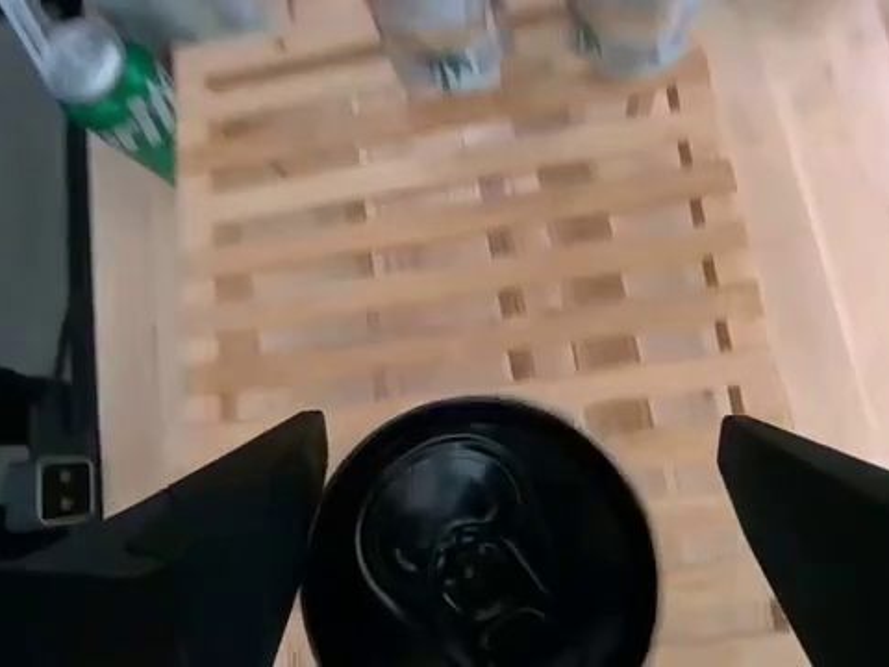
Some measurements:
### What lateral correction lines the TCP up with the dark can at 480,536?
Left by 11 millimetres.

